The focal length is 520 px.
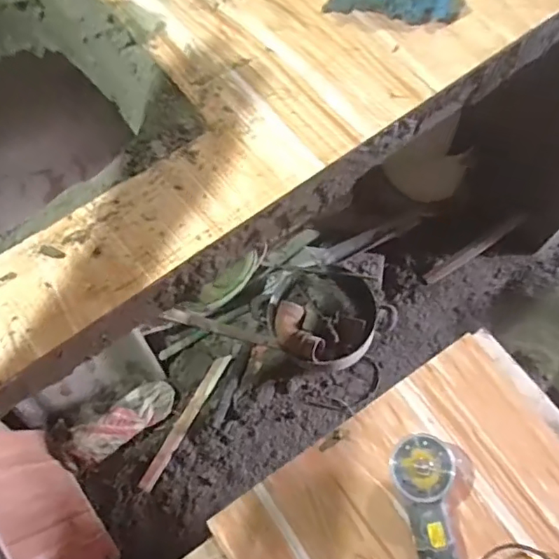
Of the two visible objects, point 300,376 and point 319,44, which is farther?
point 300,376

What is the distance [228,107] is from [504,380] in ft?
2.610

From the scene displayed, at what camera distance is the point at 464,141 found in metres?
1.419

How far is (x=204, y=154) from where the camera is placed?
0.550 metres

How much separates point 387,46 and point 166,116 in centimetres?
27.2

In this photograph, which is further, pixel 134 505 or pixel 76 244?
pixel 134 505

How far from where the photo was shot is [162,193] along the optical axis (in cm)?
52.9

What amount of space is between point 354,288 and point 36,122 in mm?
846

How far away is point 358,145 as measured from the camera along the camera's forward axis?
1.838 feet

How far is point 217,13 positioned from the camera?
646mm

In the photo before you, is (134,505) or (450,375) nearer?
(450,375)

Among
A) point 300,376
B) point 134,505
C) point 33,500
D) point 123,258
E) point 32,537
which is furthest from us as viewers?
point 300,376

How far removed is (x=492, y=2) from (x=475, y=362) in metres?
0.665

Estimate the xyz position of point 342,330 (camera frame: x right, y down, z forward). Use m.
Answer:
(0.170, 0.136, 1.370)

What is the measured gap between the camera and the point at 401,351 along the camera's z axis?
148.1 cm

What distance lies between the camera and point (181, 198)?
525mm

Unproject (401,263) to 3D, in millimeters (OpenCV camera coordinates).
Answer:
(384, -48, 1623)

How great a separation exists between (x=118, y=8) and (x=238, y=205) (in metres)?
0.321

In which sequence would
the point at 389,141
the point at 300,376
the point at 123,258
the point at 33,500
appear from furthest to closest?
the point at 300,376 → the point at 33,500 → the point at 389,141 → the point at 123,258

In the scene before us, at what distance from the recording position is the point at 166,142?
0.562 metres

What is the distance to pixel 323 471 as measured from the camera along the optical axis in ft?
3.131

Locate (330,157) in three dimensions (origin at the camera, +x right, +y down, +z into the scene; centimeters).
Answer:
(5.5, -12.7, 54.9)

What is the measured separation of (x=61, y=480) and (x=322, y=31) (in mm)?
1141
